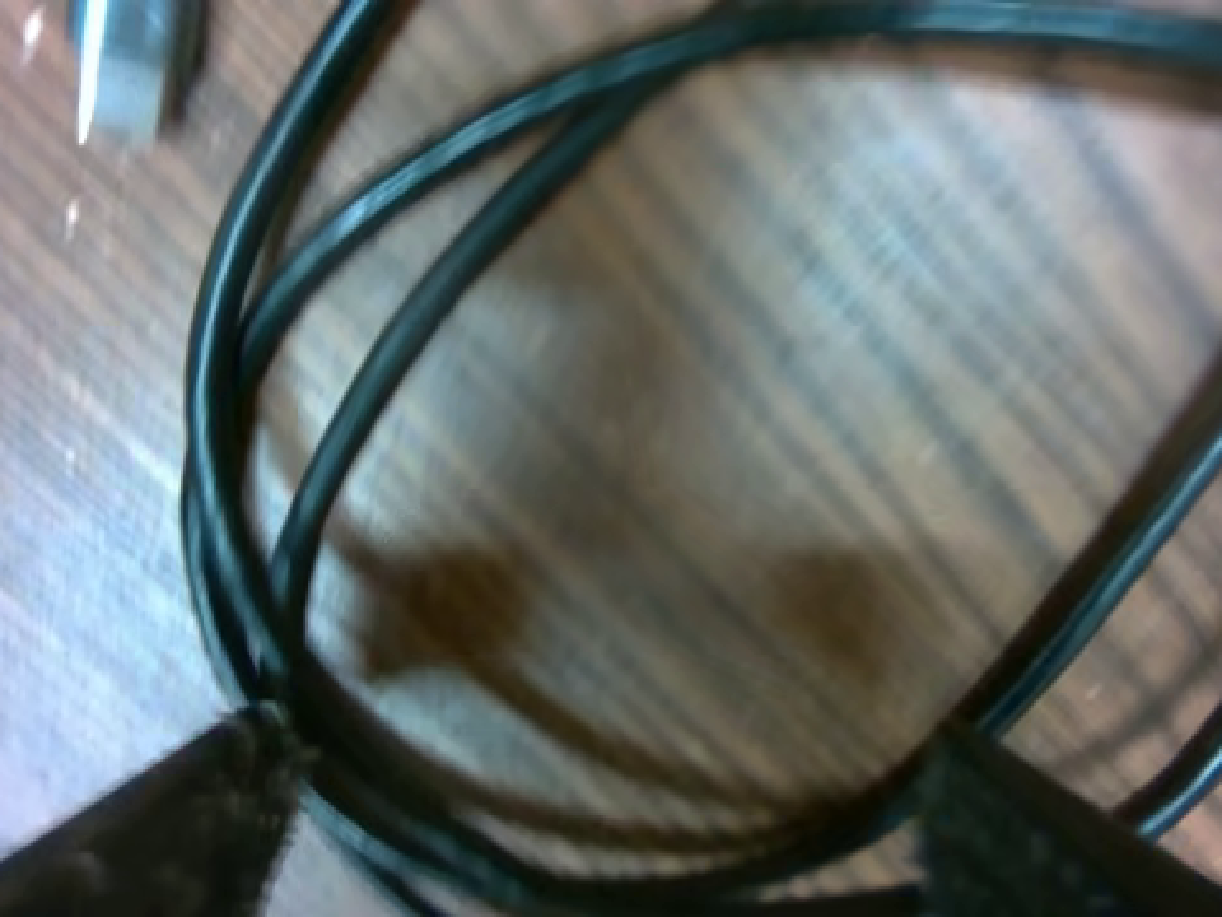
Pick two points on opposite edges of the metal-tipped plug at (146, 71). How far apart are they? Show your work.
Actual span ≈ 1.3 cm
Edge pixels: (80, 71), (192, 71)
Apparent span = 192 - 80 = 112 px
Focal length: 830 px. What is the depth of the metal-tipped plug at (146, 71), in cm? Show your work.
Depth = focal length * actual span / apparent span = 830 * 1.3 / 112 = 9.6 cm
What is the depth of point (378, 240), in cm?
9.7
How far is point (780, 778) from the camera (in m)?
0.114
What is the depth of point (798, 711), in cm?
11.1
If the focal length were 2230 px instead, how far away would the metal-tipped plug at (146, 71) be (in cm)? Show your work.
Depth = focal length * actual span / apparent span = 2230 * 1.3 / 112 = 25.9 cm
